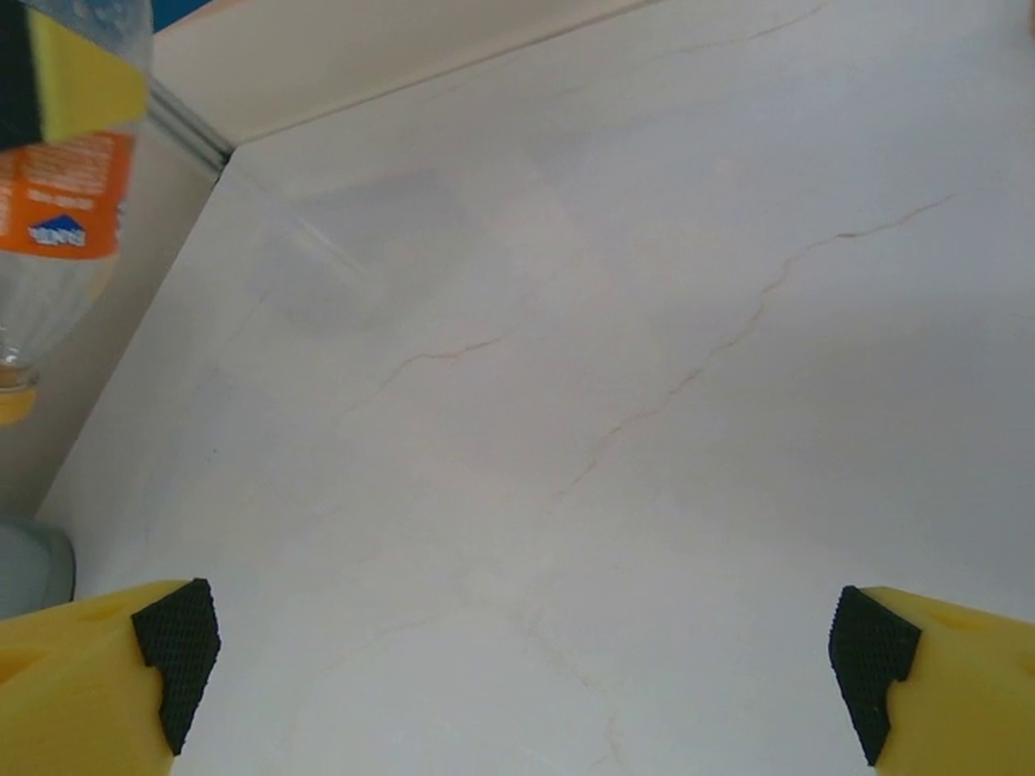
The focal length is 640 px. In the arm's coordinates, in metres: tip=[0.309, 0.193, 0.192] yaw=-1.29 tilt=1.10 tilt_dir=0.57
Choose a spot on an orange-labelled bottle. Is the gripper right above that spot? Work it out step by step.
Orange-labelled bottle: at (57, 210)
Where the gripper would land: (764, 713)
Error right in the picture ~ -0.173 m
Error up in the picture ~ 0.148 m
Picture right, in the arm's axes = (cos(yaw), sin(yaw)) = (cos(-1.29), sin(-1.29)) = (0.277, -0.961)
Picture up, in the arm's axes = (-sin(yaw), cos(yaw)) = (0.961, 0.277)
Move = error right * picture right + error up * picture up = -0.173 * (0.277, -0.961) + 0.148 * (0.961, 0.277) = (0.094, 0.207) m
Goal = tip + move = (0.309, 0.193) + (0.094, 0.207) = (0.403, 0.400) m
Length of the move = sqrt(0.094**2 + 0.207**2) = 0.227 m
Lined up (within 0.02 m)? 0.227 >= 0.02, so no
